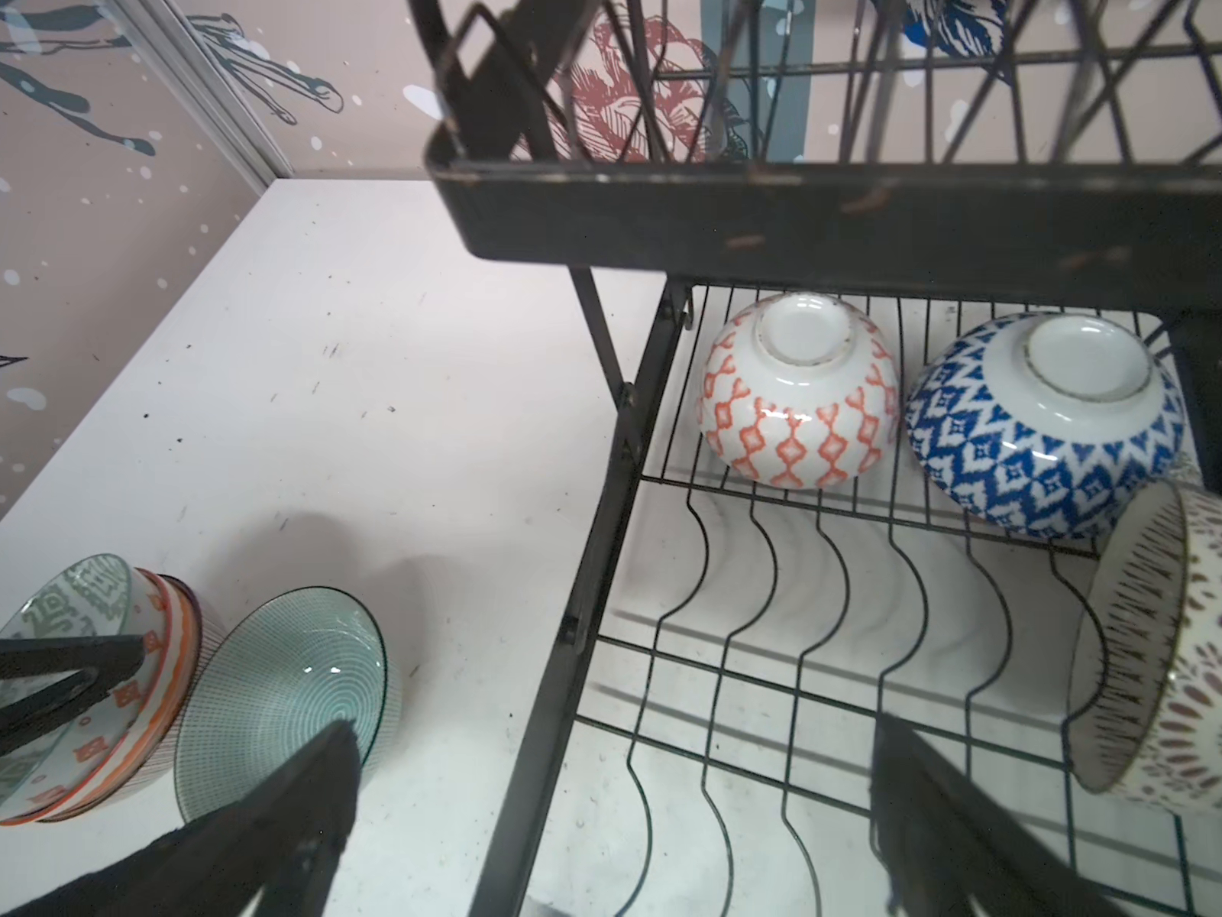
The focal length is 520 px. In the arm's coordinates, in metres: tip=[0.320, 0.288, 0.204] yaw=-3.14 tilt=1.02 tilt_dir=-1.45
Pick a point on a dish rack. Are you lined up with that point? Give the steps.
Dish rack: at (708, 733)
Going straight down, the gripper lands at: (689, 774)
Gap right in the image ≈ 0.011 m
Gap up in the image ≈ 0.017 m
Image right, in the arm's axes = (cos(yaw), sin(yaw)) = (cos(-3.14), sin(-3.14)) = (-1.000, -0.002)
Image up, in the arm's axes = (-sin(yaw), cos(yaw)) = (0.002, -1.000)
Move = gap right · image right + gap up · image up = 0.011 · (-1.000, -0.002) + 0.017 · (0.002, -1.000) = (-0.011, -0.017) m
Goal = tip + move = (0.320, 0.288) + (-0.011, -0.017) = (0.309, 0.271) m
Length of the move = √((-0.011)² + (-0.017)²) = 0.02025 m
Lined up (within 0.02 m)? 0.02025 ≥ 0.02, so no
